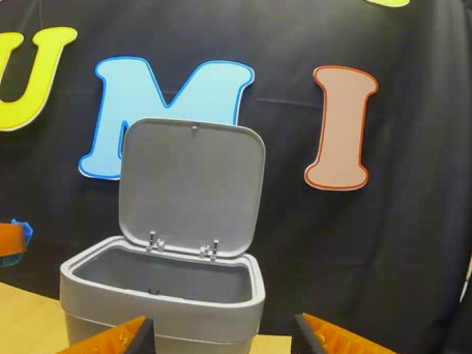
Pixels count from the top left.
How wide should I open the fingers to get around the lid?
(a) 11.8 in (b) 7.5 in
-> b
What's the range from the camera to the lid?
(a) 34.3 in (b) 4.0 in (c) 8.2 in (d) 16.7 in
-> d
